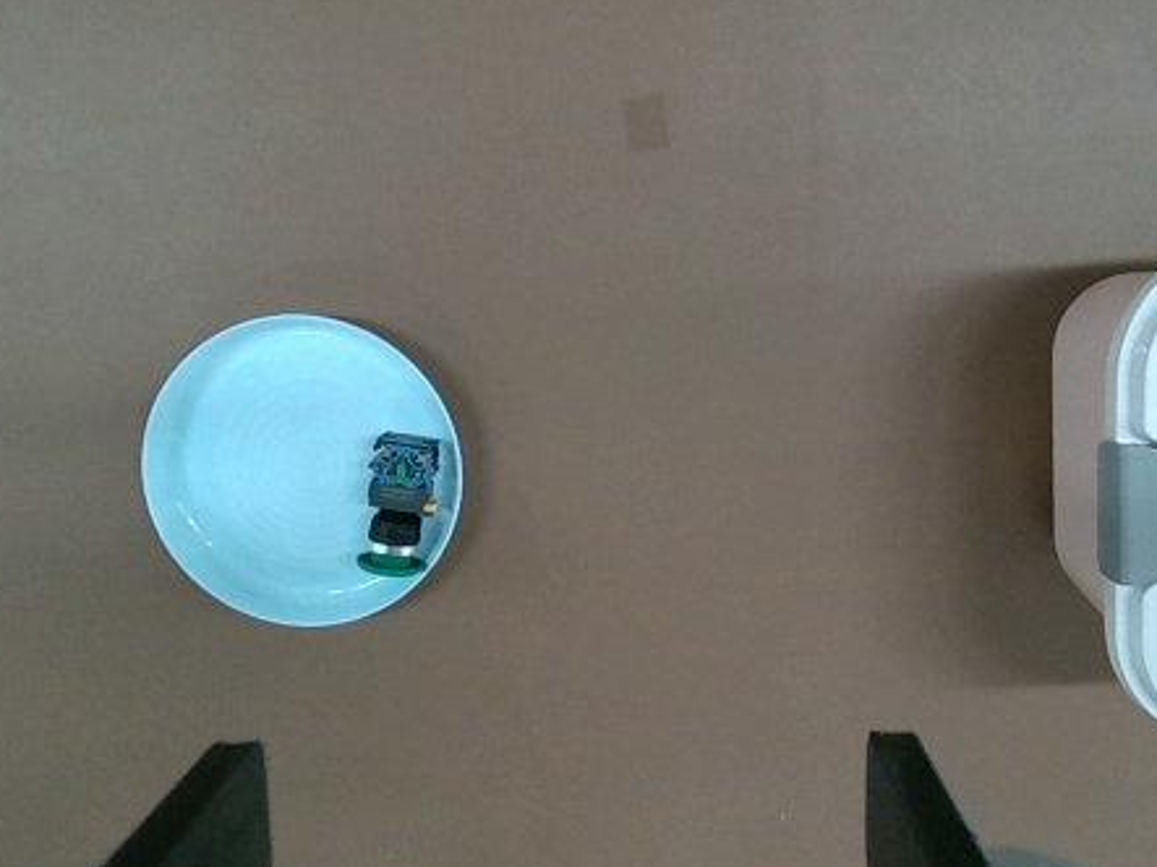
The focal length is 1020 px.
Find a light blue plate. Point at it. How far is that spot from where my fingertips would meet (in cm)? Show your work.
Where the fingertips would meet: at (574, 754), depth ≈ 16.4 cm
Light blue plate: at (267, 424), depth ≈ 59.7 cm
Forward = object depth − fingertip depth = 59.7 − 16.4 = 43.3 cm
Right of the fingertips ≈ -20.8 cm
Down from the fingertips ≈ -3.1 cm
Distance = √(forward² + right² + down²) = √(43.3² + (-20.8)² + (-3.1)²) = 48.1 cm
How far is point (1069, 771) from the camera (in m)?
0.630
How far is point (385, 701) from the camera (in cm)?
62.3
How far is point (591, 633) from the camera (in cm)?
61.7
